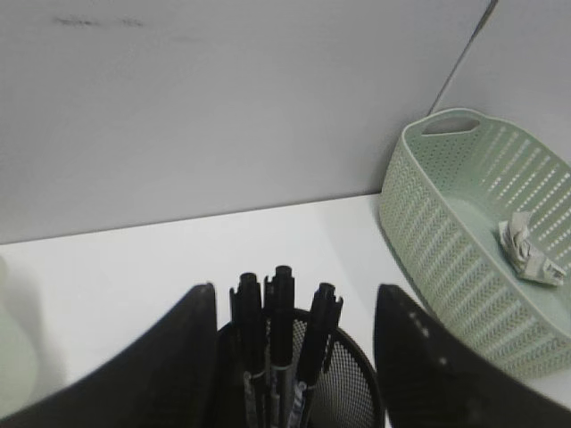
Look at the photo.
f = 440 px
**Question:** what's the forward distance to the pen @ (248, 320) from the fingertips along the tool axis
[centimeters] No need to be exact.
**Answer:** 6

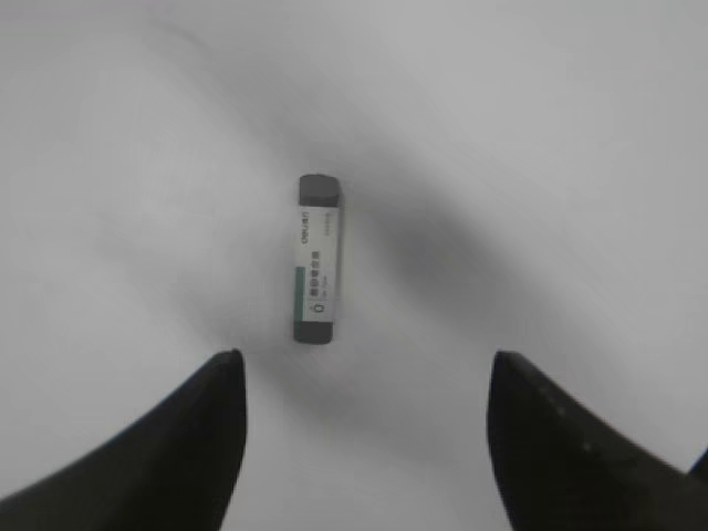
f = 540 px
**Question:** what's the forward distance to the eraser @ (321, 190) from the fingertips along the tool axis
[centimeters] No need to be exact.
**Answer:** 10

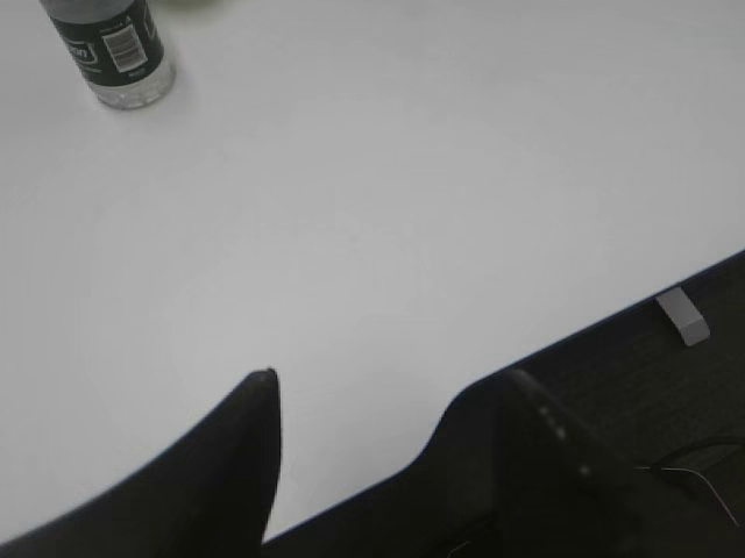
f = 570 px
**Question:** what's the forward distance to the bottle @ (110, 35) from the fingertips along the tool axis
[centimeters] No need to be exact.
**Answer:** 28

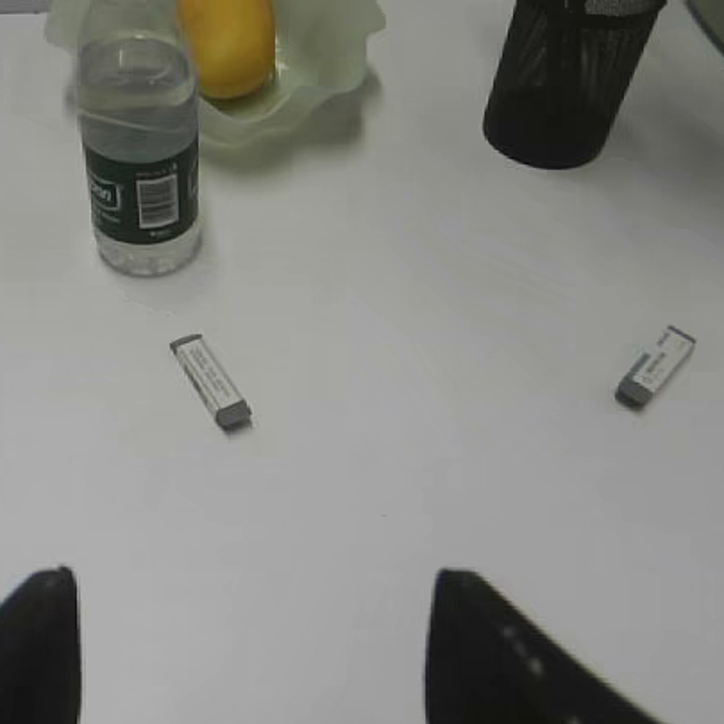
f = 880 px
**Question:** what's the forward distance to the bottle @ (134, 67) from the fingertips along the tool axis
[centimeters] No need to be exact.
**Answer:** 33

